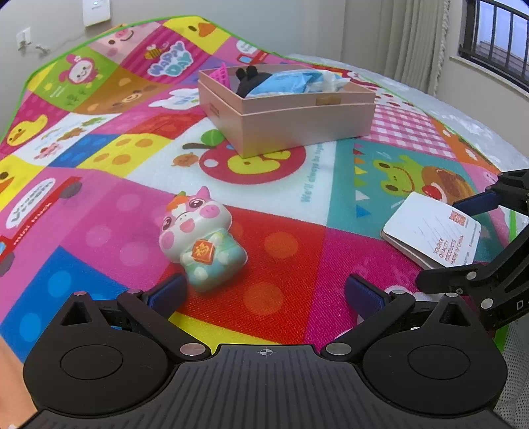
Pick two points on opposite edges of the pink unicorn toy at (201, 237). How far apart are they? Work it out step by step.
Real span ≈ 4.6 cm
Opposite edges: (174, 262), (230, 213)
Span in the image = √((230 - 174)² + (262 - 213)²) = 74 px
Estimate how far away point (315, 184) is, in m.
0.228
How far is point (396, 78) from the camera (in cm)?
138.9
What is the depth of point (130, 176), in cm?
22.8
